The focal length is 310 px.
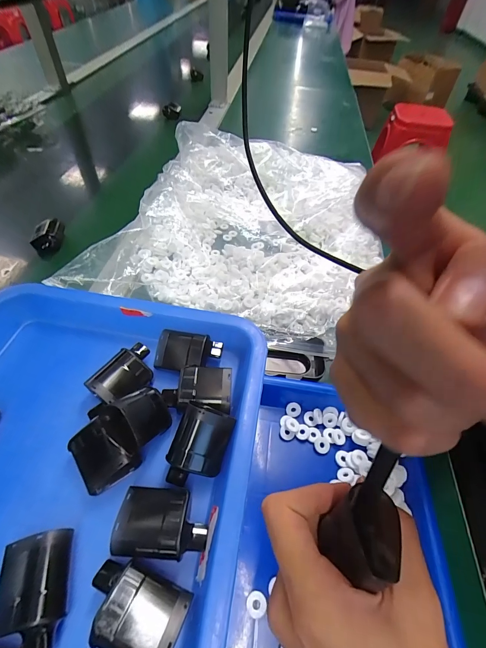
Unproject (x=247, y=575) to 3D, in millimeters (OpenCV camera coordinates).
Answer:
(3, 174, 211)

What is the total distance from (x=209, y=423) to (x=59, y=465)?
11.6cm

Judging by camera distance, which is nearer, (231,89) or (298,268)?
(298,268)

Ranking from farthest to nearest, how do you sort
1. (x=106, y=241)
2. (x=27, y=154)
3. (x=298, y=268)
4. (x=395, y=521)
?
(x=27, y=154)
(x=298, y=268)
(x=106, y=241)
(x=395, y=521)

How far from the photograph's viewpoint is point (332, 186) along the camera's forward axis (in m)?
0.489

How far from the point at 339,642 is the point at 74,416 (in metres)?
0.221

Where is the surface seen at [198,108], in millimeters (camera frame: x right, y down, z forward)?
(-153, -748, 1060)

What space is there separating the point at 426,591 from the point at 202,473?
0.132 meters

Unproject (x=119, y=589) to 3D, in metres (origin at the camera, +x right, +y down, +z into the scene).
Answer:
(-0.066, 0.141, 0.162)

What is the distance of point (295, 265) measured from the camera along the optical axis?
0.402 meters

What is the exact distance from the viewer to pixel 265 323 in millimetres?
351

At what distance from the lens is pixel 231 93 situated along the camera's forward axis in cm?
83.1

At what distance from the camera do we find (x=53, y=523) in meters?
0.202

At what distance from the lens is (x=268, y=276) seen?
390 millimetres

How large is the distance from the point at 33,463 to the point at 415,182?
2.457 meters

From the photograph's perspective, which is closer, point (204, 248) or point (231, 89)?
point (204, 248)

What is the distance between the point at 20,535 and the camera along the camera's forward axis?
0.196m

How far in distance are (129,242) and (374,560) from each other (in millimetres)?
398

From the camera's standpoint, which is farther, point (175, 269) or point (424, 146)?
point (424, 146)

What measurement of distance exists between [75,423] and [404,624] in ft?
0.773

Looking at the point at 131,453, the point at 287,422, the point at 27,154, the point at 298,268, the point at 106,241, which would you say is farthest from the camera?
the point at 27,154

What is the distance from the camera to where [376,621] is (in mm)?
123

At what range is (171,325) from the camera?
282 mm
